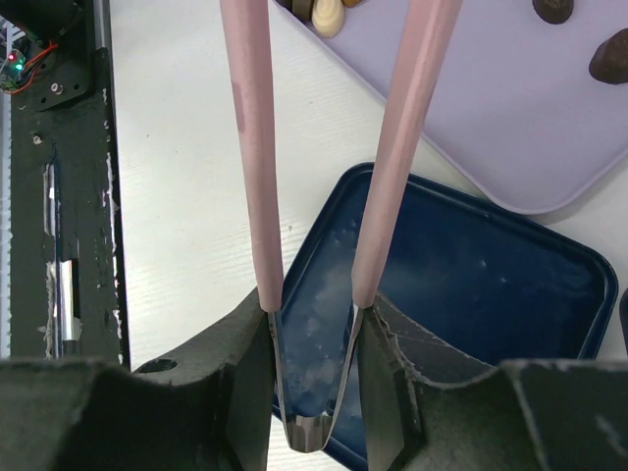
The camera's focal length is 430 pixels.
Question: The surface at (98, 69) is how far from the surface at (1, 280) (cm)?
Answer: 21.9 cm

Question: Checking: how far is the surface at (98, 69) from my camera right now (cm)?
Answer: 41.5 cm

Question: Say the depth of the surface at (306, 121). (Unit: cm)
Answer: 33.5 cm

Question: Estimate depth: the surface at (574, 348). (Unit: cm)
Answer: 24.6 cm

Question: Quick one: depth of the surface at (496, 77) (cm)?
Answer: 29.5 cm

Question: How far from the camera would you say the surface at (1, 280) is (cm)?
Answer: 39.3 cm

